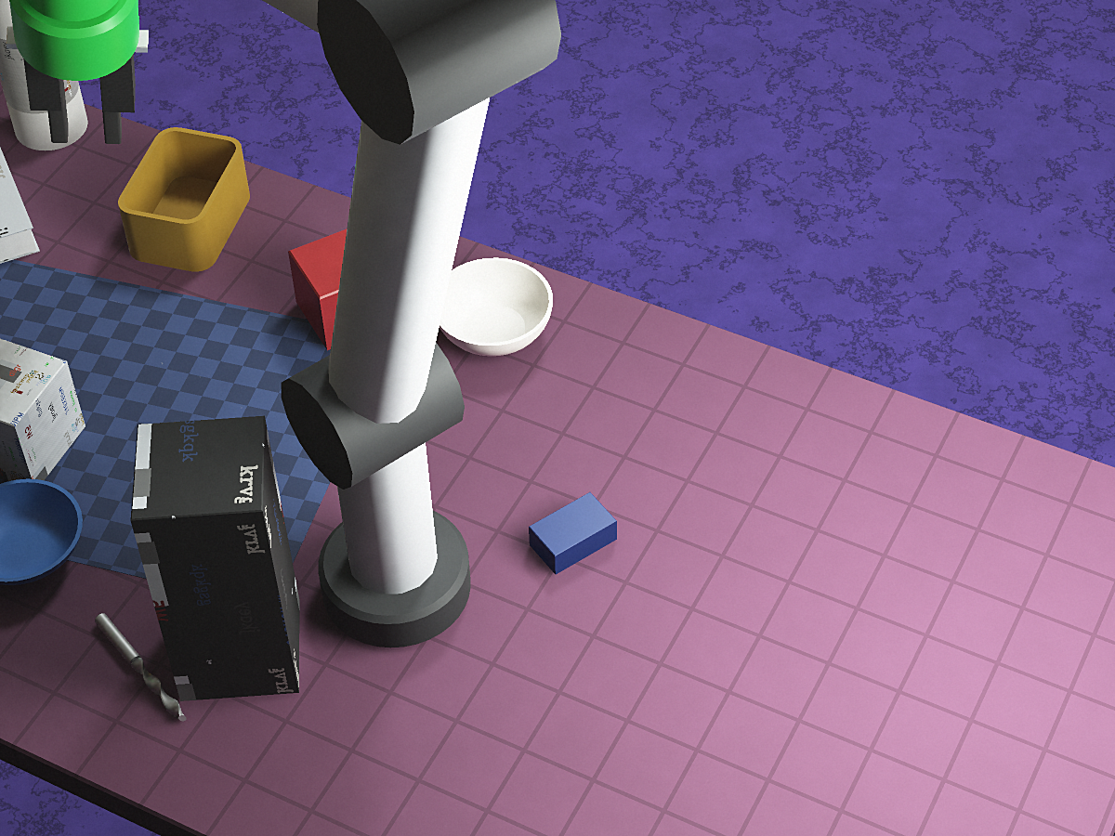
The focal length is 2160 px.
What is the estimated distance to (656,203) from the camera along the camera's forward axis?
117.88 inches

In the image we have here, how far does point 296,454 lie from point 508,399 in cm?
16.0

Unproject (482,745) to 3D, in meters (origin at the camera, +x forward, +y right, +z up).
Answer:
(1.391, -0.048, -0.211)

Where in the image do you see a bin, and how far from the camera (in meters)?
(184, 199), 1.725 meters

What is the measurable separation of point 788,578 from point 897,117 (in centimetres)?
174.7

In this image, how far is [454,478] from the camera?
5.038ft

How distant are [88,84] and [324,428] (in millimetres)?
2034

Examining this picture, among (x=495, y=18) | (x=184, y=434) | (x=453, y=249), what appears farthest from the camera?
(x=184, y=434)

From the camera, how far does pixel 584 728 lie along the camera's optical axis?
4.585 ft

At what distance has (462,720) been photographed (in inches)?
55.26

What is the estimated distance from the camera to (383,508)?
135.9 cm

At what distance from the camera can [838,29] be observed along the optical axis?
323.1 cm

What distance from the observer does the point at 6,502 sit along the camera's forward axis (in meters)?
1.510

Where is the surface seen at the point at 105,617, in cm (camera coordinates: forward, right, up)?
(145.3, -30.4, -13.4)

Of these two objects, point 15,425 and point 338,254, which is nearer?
point 15,425

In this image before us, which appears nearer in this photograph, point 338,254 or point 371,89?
point 371,89

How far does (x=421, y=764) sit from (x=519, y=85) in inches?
75.40

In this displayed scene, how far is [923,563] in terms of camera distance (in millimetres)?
1479

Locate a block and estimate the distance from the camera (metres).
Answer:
(572,532), 1.474 metres
